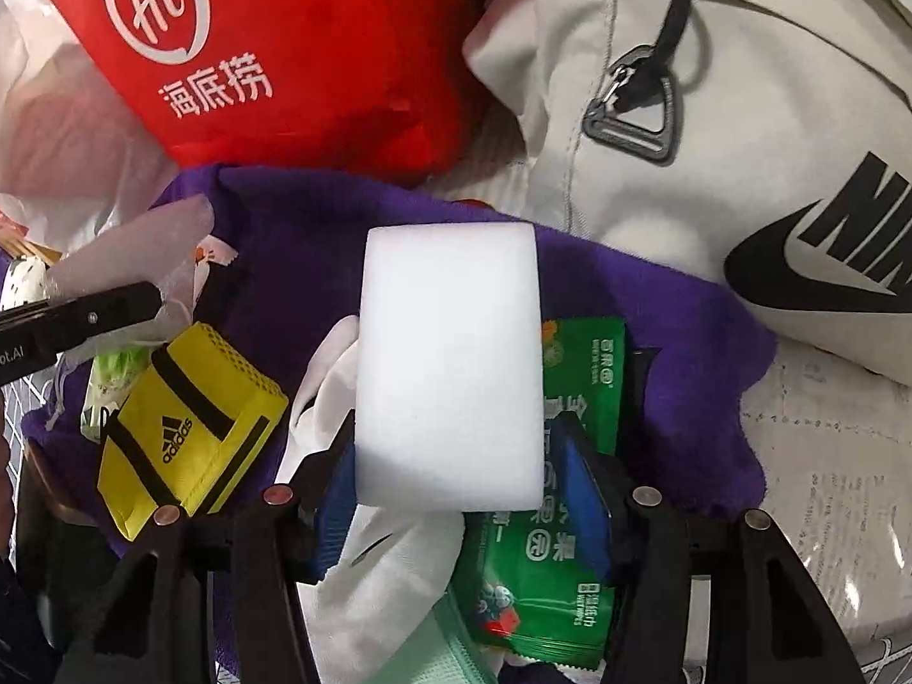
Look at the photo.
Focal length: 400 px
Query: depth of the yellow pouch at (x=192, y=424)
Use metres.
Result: around 0.138m
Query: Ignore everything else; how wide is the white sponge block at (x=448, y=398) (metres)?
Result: around 0.051m
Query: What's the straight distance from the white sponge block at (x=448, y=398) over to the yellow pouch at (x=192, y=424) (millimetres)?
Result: around 121mm
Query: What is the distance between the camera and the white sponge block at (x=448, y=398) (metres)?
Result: around 0.103m
